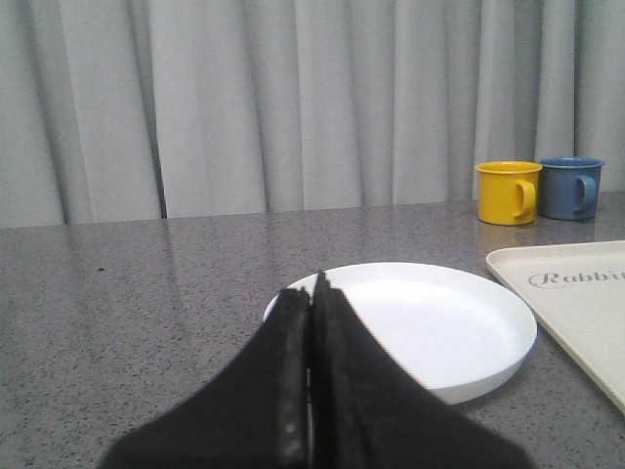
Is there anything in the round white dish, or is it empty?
The round white dish is empty.
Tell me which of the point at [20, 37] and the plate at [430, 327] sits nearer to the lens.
plate at [430, 327]
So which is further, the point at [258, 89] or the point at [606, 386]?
point at [258, 89]
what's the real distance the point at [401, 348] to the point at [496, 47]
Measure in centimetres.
49.9
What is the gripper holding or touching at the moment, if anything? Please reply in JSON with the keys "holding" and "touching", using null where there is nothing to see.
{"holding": null, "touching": null}
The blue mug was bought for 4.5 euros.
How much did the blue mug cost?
The blue mug cost 4.5 euros.
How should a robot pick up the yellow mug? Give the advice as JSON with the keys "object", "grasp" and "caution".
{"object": "yellow mug", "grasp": "grip it by the handle or the rim and keep it upright", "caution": "avoid knocking the blue mug beside it"}
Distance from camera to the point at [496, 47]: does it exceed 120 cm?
No
